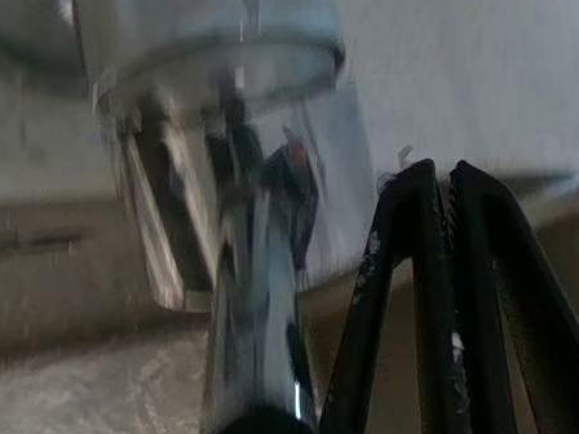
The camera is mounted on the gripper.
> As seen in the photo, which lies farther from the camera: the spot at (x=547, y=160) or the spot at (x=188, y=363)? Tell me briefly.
The spot at (x=188, y=363) is deeper.
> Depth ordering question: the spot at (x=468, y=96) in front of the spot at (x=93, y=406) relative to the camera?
Yep
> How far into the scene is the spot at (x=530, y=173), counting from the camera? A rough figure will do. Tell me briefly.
The camera is 37 cm from the spot at (x=530, y=173).
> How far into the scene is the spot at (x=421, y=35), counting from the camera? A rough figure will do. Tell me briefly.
35 cm, roughly.
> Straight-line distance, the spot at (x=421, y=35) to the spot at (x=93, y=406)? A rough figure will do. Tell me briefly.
I'd say 23 cm.
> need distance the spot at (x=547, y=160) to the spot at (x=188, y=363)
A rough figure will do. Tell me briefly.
Close to 21 cm.
